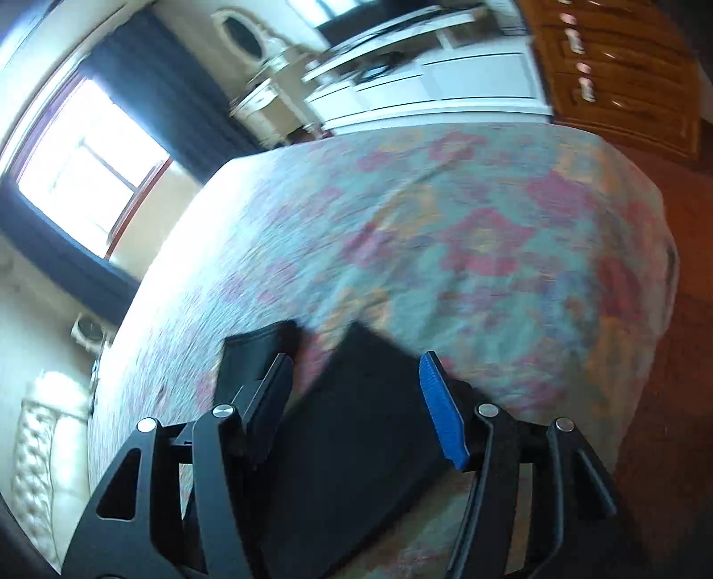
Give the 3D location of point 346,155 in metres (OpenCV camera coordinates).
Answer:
(-0.019, -0.243, 0.465)

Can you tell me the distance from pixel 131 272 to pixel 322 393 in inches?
127.81

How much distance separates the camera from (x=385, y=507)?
0.505 ft

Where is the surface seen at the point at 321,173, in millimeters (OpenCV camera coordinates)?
(-63, -209, 474)

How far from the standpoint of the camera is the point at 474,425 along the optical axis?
0.073 m

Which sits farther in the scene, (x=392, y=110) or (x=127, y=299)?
(x=127, y=299)

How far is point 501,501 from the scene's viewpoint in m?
0.042

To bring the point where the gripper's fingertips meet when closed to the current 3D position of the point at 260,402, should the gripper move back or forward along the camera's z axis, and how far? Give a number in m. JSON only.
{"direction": "back", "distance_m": 0.043}

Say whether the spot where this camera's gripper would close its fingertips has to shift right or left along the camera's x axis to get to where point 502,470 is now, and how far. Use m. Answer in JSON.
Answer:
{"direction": "right", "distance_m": 0.036}

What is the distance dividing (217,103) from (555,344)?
3.303 metres

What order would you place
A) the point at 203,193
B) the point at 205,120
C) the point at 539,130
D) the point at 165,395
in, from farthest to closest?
the point at 205,120, the point at 203,193, the point at 165,395, the point at 539,130

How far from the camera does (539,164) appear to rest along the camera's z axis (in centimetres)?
22.6

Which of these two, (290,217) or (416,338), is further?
(290,217)

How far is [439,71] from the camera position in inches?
34.96

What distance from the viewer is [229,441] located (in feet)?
0.217

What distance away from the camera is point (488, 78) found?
76.5 centimetres

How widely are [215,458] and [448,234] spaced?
0.832ft

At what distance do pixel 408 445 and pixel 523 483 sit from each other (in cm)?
9.0

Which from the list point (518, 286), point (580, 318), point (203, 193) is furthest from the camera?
point (203, 193)

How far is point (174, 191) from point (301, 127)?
5.116 feet

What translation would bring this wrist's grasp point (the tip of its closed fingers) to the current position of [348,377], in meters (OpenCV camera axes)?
(-0.008, 0.043, 0.102)

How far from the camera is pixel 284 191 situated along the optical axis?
1.746ft

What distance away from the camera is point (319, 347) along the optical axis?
26.8 centimetres

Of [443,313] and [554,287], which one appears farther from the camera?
[443,313]

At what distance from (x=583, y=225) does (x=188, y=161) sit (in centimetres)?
313.3

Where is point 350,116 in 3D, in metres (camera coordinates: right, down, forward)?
(-0.035, -1.128, 1.556)

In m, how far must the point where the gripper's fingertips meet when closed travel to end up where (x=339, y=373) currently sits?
0.118
